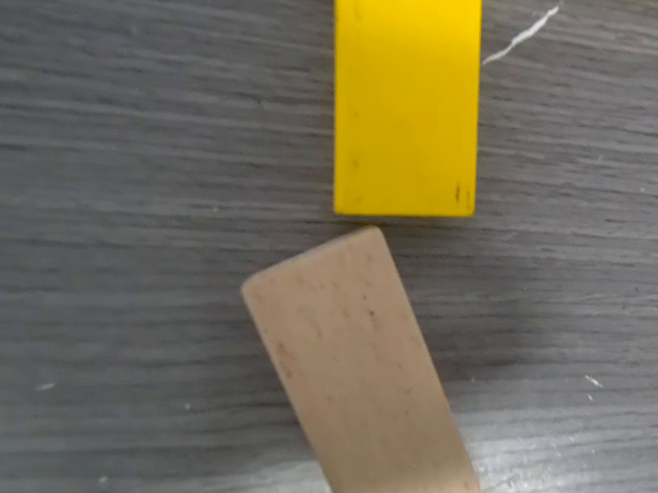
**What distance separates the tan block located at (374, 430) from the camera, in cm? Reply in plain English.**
Roughly 9.5cm.

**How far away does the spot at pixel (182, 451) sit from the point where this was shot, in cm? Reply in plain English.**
Around 11.4cm.

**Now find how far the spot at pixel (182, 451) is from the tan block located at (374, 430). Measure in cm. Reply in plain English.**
4.4cm

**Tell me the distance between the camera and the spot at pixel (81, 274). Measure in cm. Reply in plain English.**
That's 11.2cm.

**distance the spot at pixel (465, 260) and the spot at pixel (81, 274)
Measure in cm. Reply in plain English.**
Around 8.0cm, point to point.

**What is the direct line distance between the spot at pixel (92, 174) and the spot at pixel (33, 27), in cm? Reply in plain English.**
Straight line: 2.6cm.

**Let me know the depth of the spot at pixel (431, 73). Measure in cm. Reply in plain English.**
9.4cm, roughly.

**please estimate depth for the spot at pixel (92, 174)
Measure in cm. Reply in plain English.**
Somewhere near 11.0cm.

